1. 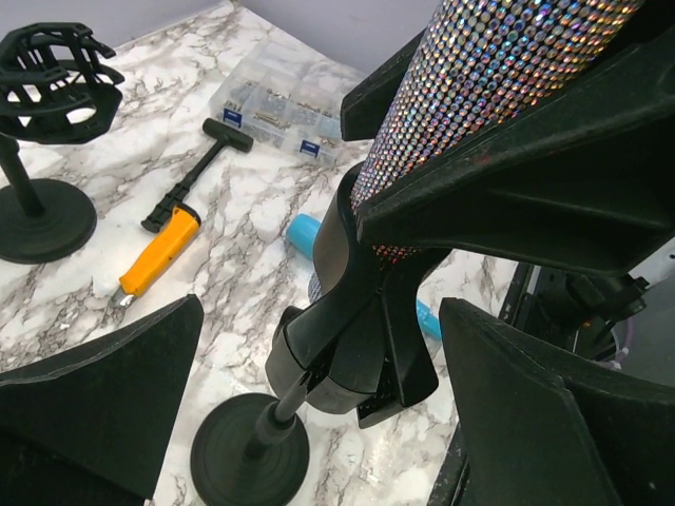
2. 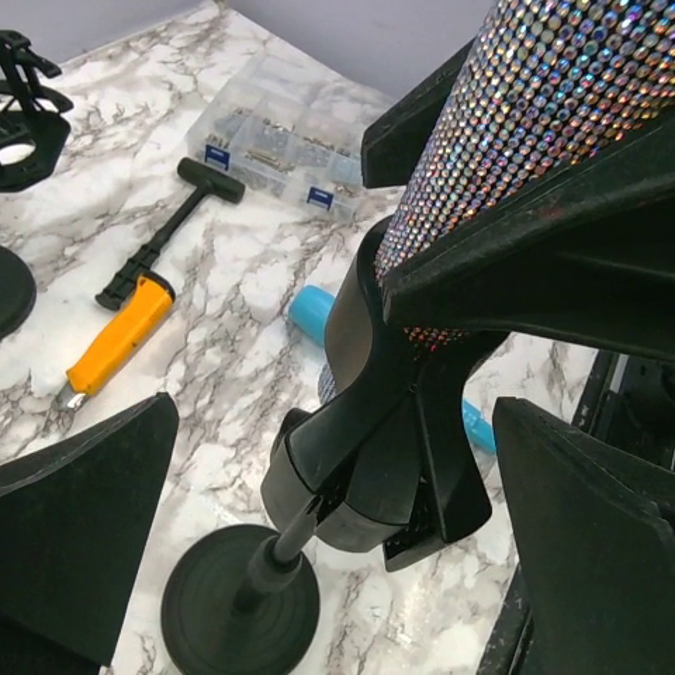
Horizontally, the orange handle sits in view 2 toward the left.
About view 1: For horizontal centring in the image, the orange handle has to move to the right.
